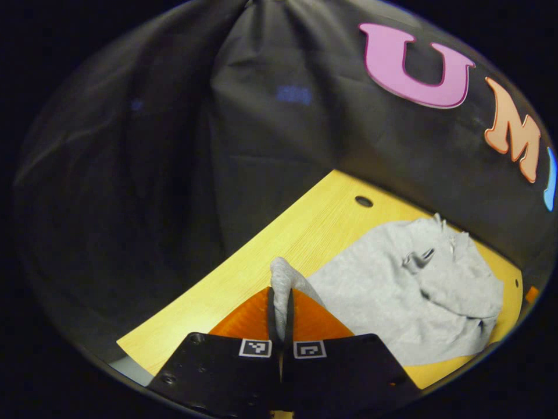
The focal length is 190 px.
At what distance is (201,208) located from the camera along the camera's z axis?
2.104 ft

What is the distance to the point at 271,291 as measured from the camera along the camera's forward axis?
5.06 inches

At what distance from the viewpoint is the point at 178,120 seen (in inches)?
14.53

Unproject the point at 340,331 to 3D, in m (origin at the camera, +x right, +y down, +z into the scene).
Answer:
(0.032, 0.072, 0.074)

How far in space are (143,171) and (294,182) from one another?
17.78 inches

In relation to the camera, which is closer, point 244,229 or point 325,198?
point 325,198

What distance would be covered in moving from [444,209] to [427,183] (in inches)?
4.74

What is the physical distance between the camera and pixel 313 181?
1.956ft

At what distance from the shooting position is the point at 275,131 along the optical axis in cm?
50.0

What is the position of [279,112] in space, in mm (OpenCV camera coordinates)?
(-1, -312, 460)

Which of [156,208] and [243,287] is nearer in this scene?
[243,287]

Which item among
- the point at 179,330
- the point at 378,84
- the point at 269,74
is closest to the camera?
the point at 179,330

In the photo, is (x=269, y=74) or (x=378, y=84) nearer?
(x=378, y=84)

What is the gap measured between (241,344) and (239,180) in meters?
0.607

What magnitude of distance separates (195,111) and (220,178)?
0.940 ft

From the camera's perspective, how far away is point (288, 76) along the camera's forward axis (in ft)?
1.249

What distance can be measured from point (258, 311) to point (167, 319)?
170 millimetres

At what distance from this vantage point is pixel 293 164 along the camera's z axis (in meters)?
0.568

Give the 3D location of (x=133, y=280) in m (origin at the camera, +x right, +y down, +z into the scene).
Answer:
(-0.433, 0.233, 0.389)

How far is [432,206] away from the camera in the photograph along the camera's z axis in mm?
444

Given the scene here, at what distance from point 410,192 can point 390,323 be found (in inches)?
18.01

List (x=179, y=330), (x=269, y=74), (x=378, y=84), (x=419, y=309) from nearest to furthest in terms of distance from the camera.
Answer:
1. (x=179, y=330)
2. (x=419, y=309)
3. (x=378, y=84)
4. (x=269, y=74)

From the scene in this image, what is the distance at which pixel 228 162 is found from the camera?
1.913 feet
